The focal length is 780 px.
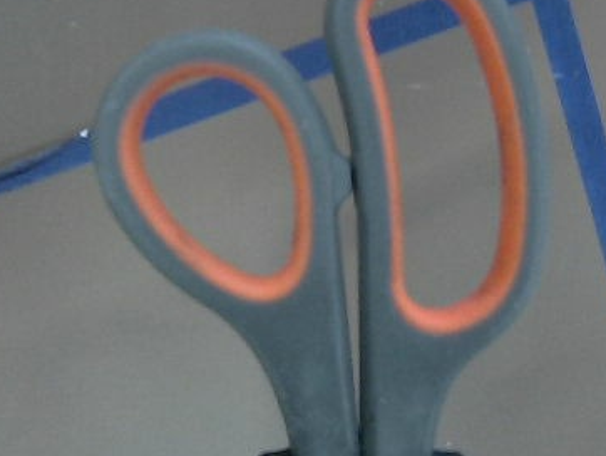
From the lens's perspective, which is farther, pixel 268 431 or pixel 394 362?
pixel 268 431

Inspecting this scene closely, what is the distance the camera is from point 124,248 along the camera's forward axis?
0.220 meters

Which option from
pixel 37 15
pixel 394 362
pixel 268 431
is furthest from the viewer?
pixel 268 431

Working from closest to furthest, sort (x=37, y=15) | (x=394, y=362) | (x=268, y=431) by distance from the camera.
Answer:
(x=394, y=362) → (x=37, y=15) → (x=268, y=431)

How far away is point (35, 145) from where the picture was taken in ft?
0.698

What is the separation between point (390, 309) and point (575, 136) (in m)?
0.110

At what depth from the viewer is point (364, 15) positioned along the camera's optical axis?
18.8 cm

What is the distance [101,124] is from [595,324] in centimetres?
15.3

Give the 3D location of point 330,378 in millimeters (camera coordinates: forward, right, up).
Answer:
(141, 5, -27)

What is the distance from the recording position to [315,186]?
138 mm

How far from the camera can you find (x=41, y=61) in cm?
20.9

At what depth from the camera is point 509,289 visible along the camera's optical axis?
0.637 feet

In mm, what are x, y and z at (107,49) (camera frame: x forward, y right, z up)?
(209, -53, 48)

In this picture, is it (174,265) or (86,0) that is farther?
(86,0)

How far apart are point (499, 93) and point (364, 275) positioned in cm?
9.0

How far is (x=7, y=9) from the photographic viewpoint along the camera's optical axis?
0.206 metres

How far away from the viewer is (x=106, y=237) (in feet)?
0.717

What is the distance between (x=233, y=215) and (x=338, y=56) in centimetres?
6.5

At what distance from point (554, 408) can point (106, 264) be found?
0.140 m

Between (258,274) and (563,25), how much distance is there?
110mm

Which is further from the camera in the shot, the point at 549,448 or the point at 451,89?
the point at 549,448

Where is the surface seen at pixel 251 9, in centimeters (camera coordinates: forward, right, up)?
(21.0, -1.4, 5.9)

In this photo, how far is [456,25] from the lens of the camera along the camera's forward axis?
21.3cm
